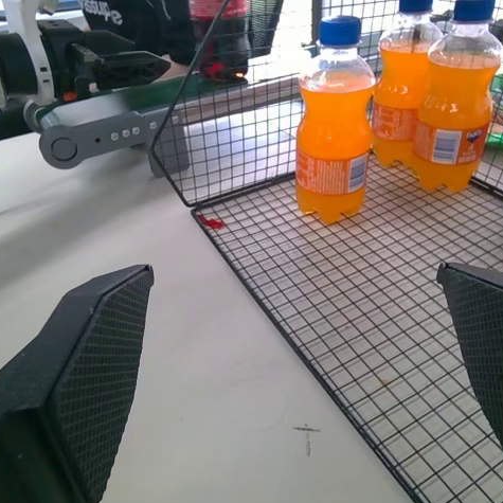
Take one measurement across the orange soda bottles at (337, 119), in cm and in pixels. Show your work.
Actual size ≈ 5.2 cm
Endpoints: (302, 117), (367, 121)
Size in pixels = sqrt((367 - 302)^2 + (121 - 117)^2) = 65 px
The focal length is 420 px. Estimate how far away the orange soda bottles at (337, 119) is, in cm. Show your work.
Depth = focal length * actual size / size in pixels = 420 * 5.2 / 65 = 33.6 cm
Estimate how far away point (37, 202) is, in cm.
44.2
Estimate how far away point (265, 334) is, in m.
0.29
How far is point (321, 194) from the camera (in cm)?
36.1
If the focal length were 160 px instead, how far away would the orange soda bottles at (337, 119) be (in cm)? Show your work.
Depth = focal length * actual size / size in pixels = 160 * 5.2 / 65 = 12.8 cm
